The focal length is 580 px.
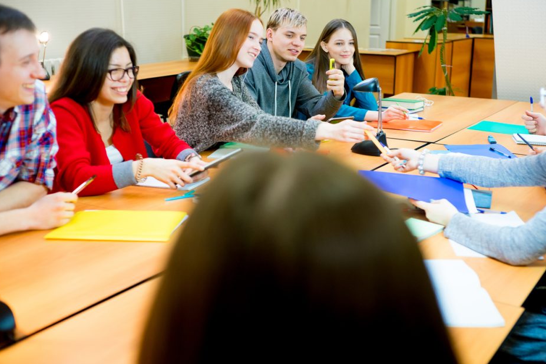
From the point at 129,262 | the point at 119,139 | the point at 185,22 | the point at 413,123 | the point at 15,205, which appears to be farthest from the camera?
the point at 185,22

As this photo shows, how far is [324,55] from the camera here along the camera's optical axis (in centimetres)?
353

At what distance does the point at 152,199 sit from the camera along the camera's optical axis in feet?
6.18

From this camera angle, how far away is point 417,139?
2684mm

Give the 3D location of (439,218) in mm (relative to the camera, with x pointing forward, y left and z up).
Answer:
(1640, -472, -103)

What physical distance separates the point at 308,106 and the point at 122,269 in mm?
2012

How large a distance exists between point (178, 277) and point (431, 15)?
5440mm

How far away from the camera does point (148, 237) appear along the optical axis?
60.7 inches

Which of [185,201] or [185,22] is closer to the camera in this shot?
[185,201]

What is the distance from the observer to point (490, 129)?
287cm

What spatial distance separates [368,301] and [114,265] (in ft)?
3.79

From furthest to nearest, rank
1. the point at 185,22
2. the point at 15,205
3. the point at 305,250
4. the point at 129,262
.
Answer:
the point at 185,22
the point at 15,205
the point at 129,262
the point at 305,250

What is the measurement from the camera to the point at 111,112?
6.97 ft

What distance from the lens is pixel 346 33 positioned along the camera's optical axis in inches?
133

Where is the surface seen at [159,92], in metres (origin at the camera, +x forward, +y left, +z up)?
(4.59, 0.89, 0.71)

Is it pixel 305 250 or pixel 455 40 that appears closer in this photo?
pixel 305 250

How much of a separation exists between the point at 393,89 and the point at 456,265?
14.4 ft

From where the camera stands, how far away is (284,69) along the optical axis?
10.2ft

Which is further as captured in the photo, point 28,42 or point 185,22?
point 185,22

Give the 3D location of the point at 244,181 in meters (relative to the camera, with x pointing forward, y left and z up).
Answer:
(0.35, 0.02, 0.00)

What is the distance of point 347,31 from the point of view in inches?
133

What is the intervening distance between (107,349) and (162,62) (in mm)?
4700

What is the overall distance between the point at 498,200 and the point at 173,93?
213 cm
